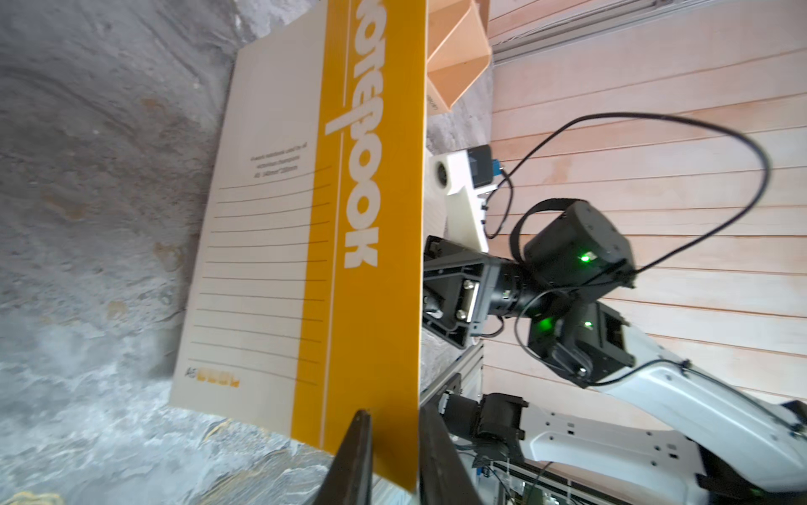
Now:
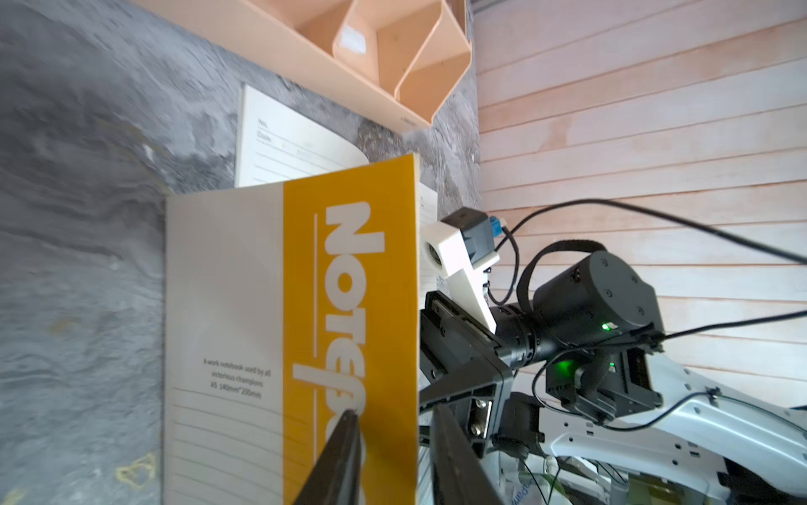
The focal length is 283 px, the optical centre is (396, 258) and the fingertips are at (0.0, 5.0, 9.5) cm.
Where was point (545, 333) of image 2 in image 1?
[532, 279]
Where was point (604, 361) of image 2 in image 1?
[582, 307]
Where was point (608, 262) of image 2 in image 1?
[591, 210]
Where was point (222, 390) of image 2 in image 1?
[263, 177]
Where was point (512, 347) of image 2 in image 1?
[500, 286]
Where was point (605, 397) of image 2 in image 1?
[582, 351]
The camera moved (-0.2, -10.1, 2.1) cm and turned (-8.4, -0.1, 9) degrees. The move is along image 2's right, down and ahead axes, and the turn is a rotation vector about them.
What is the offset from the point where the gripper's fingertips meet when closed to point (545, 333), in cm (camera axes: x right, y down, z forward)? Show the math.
Same point in image 1: (532, 279)
Lens distortion: small
Without the rotation = (532, 279) rotated by (8.4, 0.1, -9) degrees = (532, 216)
Disparity in y = 216 - 333 = -117 px
Pixels from centre = 216 - 258 = -42 px
Depth = (focal length * move down - pixels from centre * move ahead) / disparity = (283 * (-10.1) - (-42) * 2.1) / (-117) = (-2858.3 - (-88.2)) / (-117) = -2770.1 / (-117) = 23.7 cm
Right of the camera ≈ 12.5 cm
Down from the camera ≈ 5.9 cm
From the fingertips = (right, down, depth) - fingertips = (12.5, 5.9, 23.7) - (0.0, 5.0, 9.5) = (12.5, 0.9, 14.2) cm
If I closed now, would that point be between the fingertips? no
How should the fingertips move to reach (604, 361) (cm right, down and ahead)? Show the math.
Same point in image 1: (582, 307)
Lens distortion: small
Without the rotation = (582, 307) rotated by (8.4, 0.1, -9) degrees = (584, 236)
Disparity in y = 236 - 361 = -125 px
Pixels from centre = 236 - 258 = -22 px
Depth = (focal length * move down - pixels from centre * move ahead) / disparity = (283 * (-10.1) - (-22) * 2.1) / (-125) = (-2858.3 - (-46.2)) / (-125) = -2812.1 / (-125) = 22.5 cm
Right of the camera ≈ 16.6 cm
Down from the camera ≈ 7.7 cm
From the fingertips = (right, down, depth) - fingertips = (16.6, 7.7, 22.5) - (0.0, 5.0, 9.5) = (16.6, 2.7, 13.0) cm
If I closed now, would that point be between the fingertips? no
